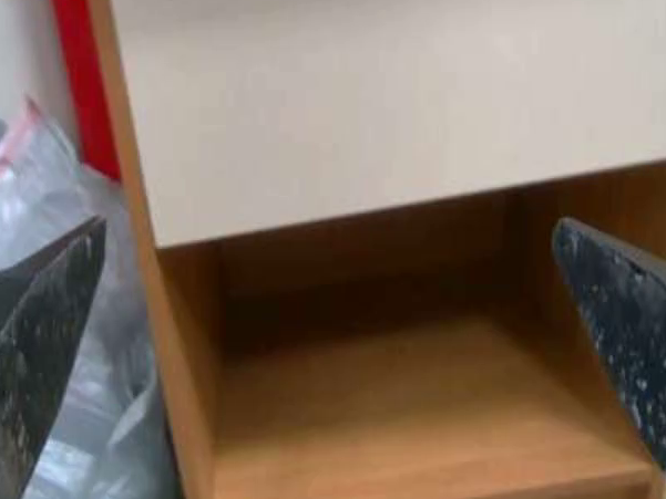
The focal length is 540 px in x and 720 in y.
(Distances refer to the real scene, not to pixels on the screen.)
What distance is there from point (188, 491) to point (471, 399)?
278 millimetres

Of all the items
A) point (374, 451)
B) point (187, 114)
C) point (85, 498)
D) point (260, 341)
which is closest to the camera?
point (187, 114)

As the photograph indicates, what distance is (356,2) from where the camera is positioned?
1.004ft

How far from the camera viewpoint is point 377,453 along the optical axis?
502 mm

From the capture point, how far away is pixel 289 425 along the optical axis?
0.531 m

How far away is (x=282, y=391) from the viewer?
0.564 meters

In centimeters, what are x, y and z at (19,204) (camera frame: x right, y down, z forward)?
(-27.4, -3.0, 44.8)

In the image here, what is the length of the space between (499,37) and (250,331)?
0.408m

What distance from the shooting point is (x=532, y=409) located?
532 millimetres

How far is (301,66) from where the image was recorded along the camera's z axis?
31.5 centimetres

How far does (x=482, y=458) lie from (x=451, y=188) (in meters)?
0.222

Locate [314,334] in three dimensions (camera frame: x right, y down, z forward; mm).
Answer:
(-23, 73, 628)

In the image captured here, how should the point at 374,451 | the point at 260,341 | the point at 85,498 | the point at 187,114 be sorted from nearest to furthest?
the point at 187,114, the point at 85,498, the point at 374,451, the point at 260,341

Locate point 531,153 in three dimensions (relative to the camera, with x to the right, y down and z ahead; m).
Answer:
(0.125, -0.046, 0.355)

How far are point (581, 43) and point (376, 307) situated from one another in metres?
0.371

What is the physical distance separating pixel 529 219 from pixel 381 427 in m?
0.265

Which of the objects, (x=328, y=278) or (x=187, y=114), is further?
(x=328, y=278)

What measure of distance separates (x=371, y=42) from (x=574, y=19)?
0.119 metres

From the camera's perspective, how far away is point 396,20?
1.026 ft

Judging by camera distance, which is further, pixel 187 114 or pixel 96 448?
pixel 96 448

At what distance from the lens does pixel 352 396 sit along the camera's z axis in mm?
555

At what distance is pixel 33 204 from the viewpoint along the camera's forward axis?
44.9 centimetres

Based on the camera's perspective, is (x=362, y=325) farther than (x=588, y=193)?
Yes
